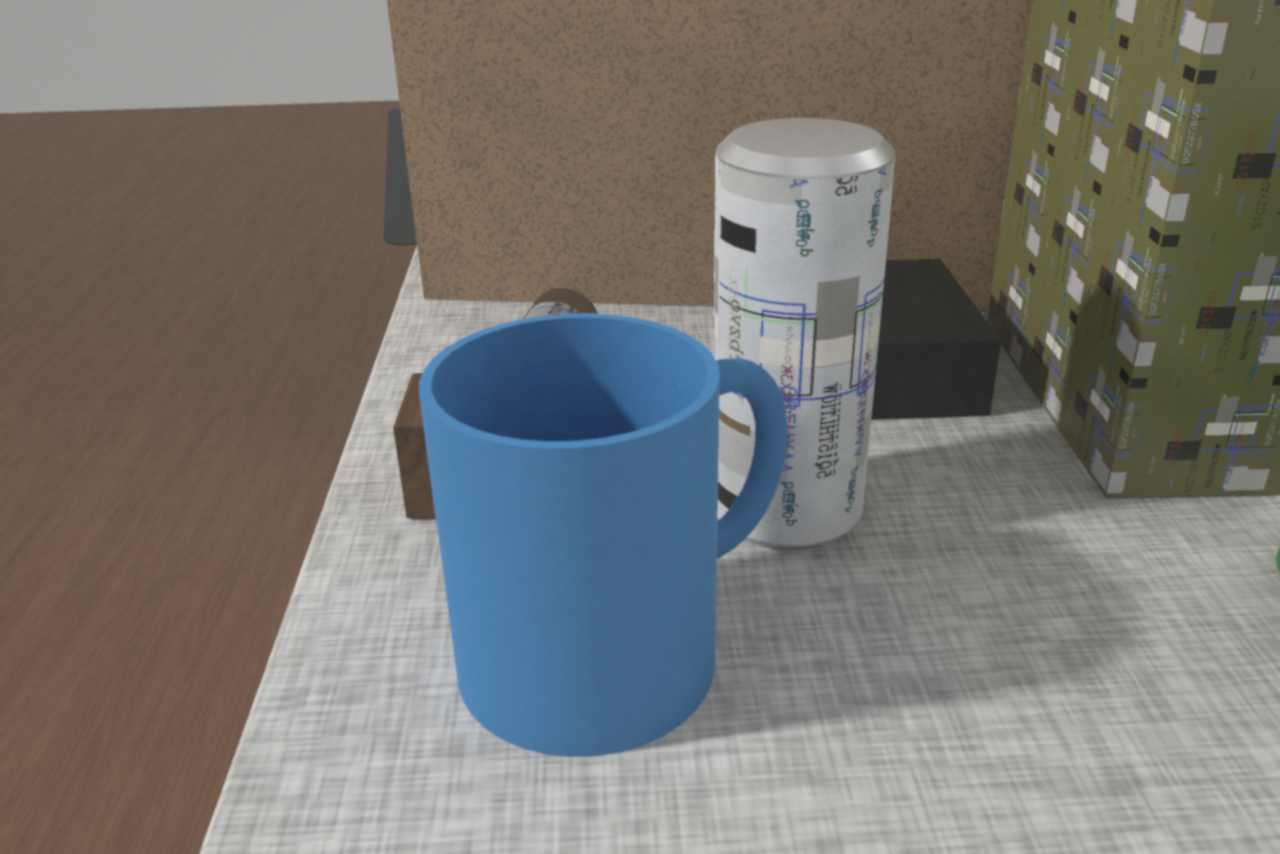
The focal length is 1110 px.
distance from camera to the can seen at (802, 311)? 33.0cm
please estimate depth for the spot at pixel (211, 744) 160.5cm
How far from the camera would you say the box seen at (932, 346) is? 43.9cm
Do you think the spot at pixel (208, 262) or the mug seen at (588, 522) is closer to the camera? The mug seen at (588, 522)
